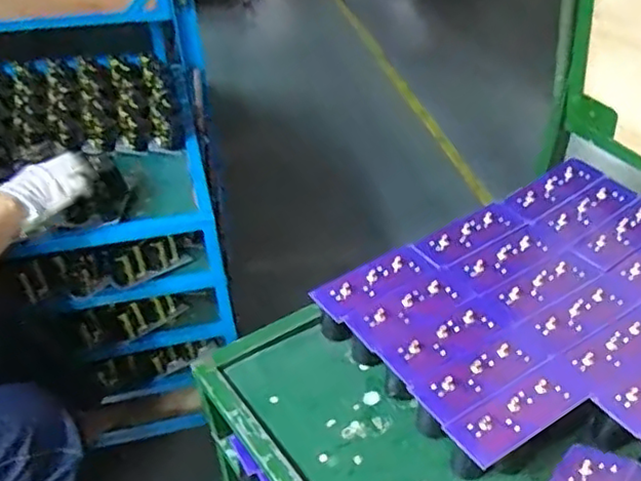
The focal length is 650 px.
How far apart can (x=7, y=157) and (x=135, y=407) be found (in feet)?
1.64

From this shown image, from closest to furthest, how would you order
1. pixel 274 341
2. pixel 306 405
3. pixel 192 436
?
1. pixel 306 405
2. pixel 274 341
3. pixel 192 436

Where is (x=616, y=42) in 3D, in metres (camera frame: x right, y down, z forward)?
(0.323, -0.208, 0.715)

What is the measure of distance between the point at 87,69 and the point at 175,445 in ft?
2.49

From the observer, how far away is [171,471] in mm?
1293

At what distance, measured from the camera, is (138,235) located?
1.07 m

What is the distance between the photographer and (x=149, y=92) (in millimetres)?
1311

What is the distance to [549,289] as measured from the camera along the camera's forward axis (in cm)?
68.0

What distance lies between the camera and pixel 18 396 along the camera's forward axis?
0.86 meters

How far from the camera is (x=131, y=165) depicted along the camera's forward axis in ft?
4.07

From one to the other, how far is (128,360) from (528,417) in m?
0.88

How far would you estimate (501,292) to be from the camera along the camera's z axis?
2.222 feet

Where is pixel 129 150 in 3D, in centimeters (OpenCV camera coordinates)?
(-33.1, -14.6, 124.8)

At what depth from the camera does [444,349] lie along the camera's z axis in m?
0.62

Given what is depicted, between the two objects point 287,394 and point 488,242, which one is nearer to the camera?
point 287,394

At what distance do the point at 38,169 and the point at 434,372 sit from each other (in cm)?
66.5

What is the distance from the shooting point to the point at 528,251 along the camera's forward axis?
2.383 ft

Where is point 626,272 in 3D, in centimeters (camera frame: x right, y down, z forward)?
(33.9, 3.7, 69.0)

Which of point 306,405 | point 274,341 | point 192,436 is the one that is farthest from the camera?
point 192,436

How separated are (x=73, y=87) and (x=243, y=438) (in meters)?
0.95

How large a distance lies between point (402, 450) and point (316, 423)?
3.51 inches

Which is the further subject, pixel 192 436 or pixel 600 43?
pixel 192 436
